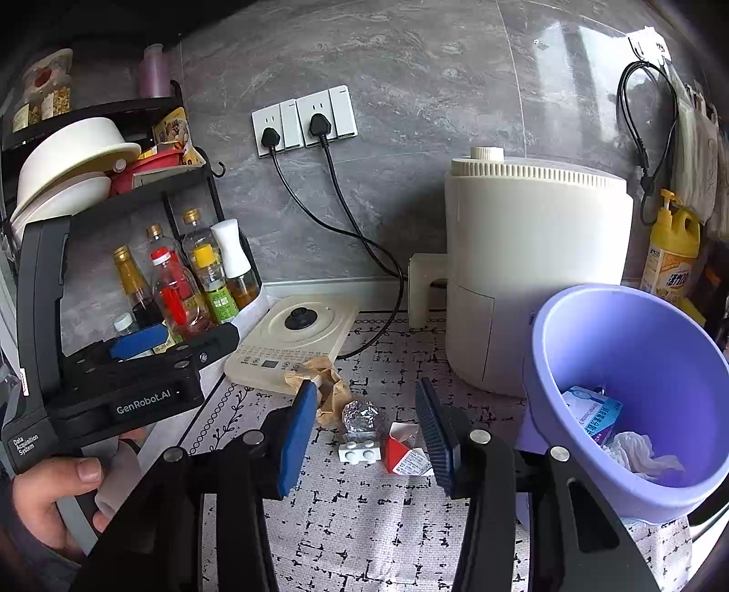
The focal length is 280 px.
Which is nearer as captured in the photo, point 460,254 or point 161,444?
point 460,254

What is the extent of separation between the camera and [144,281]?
370 millimetres

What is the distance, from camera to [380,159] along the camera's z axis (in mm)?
391

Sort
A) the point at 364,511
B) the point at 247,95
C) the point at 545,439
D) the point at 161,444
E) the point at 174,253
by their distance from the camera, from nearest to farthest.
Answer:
the point at 545,439
the point at 364,511
the point at 161,444
the point at 247,95
the point at 174,253

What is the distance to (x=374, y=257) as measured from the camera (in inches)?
18.59

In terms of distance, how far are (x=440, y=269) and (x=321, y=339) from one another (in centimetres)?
19.8

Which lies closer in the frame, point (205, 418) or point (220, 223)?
point (205, 418)

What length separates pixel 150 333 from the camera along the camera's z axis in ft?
0.622

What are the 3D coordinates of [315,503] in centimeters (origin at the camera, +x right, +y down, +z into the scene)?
(-4.9, 19.1, 22.9)

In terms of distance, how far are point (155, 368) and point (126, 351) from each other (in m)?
0.111

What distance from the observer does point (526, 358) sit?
146 mm

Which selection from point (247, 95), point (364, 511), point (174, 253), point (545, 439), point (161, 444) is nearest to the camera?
point (545, 439)

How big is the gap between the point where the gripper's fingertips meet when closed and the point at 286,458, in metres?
0.062

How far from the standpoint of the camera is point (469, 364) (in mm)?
303

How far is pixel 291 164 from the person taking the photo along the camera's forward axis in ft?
1.375

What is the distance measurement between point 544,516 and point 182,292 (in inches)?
19.15

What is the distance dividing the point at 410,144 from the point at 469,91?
0.132 metres

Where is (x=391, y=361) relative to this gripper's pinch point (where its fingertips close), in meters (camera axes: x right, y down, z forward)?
(0.037, 0.033, 0.265)

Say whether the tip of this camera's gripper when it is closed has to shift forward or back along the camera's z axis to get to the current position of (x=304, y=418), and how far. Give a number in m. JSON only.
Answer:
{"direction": "back", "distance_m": 0.032}

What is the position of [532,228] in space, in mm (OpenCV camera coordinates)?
(135, -67, 188)

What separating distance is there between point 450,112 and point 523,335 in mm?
332

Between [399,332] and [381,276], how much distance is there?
11.4 centimetres

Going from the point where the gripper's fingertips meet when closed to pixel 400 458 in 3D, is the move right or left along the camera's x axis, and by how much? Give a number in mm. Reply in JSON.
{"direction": "right", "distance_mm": 33}

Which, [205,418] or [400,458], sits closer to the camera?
[400,458]

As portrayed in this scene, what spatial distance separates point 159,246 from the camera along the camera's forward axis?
429 millimetres

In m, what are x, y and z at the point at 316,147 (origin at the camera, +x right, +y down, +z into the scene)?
(-0.078, -0.269, 0.396)

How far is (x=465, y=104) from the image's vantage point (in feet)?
1.023
